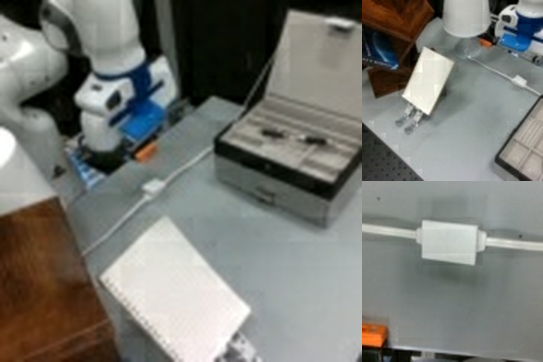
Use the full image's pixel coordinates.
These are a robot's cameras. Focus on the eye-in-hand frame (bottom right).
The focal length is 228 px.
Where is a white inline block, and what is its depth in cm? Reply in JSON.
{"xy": [450, 241], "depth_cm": 17.7}
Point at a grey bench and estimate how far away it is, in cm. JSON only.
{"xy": [453, 305], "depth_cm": 22.6}
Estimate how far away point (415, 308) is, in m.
0.229
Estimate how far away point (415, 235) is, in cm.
19.1
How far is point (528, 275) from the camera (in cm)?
21.1
